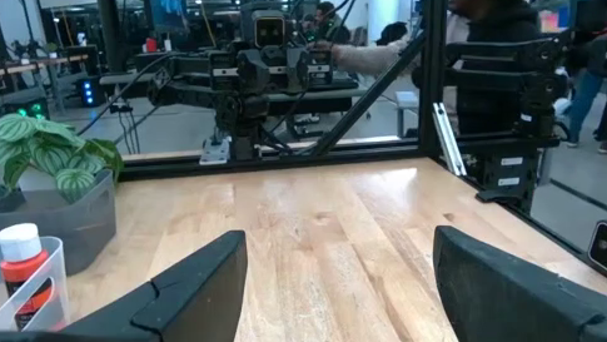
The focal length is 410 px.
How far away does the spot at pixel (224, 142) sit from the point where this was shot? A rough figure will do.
0.87 m

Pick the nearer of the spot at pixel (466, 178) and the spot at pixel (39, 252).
The spot at pixel (39, 252)

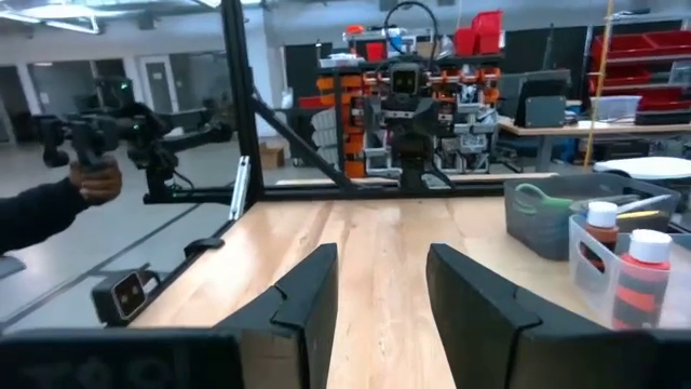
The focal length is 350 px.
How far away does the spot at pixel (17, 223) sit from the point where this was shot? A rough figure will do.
0.52 m

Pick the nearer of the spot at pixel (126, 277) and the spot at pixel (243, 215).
The spot at pixel (126, 277)

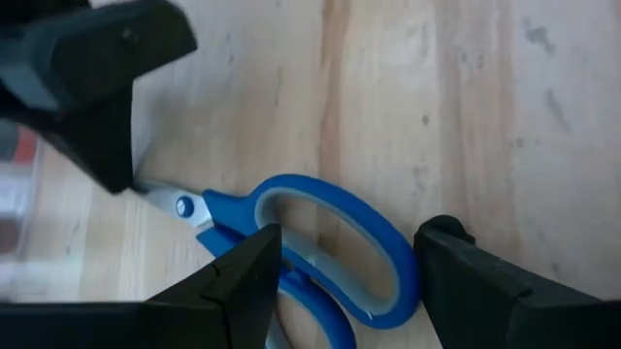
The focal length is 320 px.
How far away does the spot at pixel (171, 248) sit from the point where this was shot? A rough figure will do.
0.17 m

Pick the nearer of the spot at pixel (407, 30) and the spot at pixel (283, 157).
The spot at pixel (407, 30)

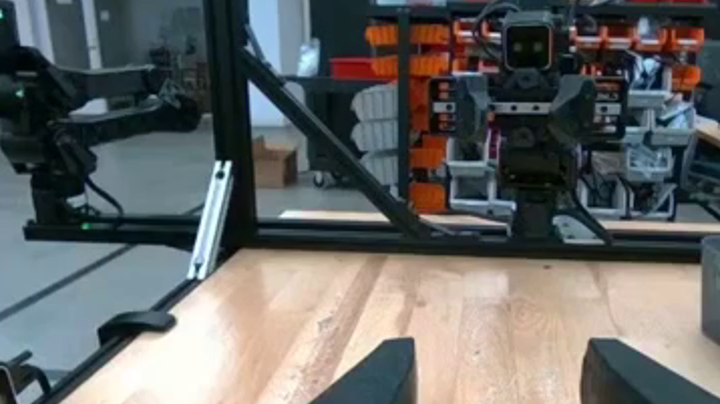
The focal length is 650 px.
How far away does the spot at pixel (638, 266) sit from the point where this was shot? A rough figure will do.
0.70 m

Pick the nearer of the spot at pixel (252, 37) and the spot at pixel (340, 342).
The spot at pixel (340, 342)

